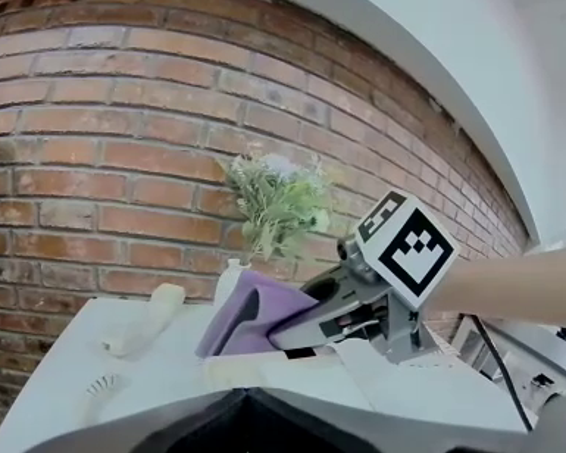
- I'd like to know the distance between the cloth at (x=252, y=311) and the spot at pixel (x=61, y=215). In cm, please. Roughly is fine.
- 39 centimetres
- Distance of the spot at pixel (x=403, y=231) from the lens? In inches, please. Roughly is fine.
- 7 inches
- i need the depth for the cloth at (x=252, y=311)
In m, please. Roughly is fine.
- 0.21 metres
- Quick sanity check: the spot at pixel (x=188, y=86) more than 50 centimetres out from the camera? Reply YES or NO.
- NO
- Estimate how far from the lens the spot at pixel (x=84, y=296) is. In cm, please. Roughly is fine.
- 31 centimetres
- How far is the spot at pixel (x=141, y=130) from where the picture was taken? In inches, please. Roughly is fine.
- 14 inches
